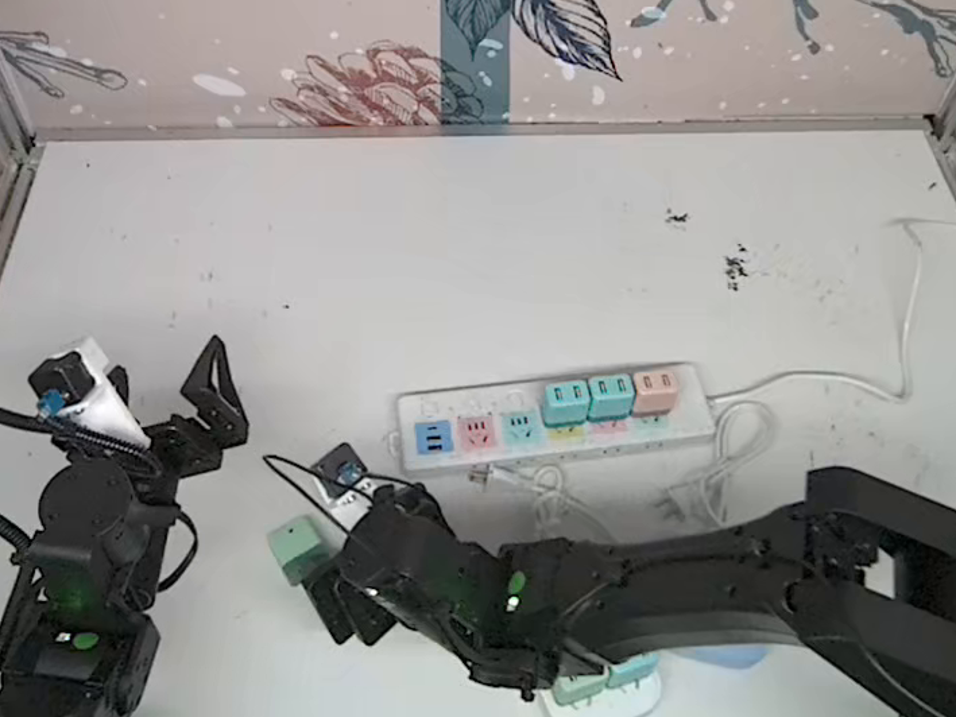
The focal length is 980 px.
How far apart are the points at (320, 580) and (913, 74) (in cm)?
94.4
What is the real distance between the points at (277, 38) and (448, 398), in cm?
49.7
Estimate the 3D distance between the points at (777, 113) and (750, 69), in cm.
8.7
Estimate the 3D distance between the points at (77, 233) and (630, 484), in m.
0.683
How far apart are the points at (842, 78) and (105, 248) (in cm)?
92.1
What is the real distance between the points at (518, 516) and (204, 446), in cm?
32.8
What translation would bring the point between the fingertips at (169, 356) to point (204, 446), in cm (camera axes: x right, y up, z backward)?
4.7, -5.7, 7.7
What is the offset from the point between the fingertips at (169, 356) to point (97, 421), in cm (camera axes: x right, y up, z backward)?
-2.3, -3.1, 10.7
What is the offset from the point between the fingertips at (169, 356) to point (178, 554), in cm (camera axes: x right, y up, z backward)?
2.6, -14.1, 6.8
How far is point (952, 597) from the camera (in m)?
0.492
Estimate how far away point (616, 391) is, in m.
0.914
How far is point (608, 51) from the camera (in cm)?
120.6
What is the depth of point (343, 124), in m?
1.265
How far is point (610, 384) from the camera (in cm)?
91.9
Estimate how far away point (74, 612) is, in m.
0.646
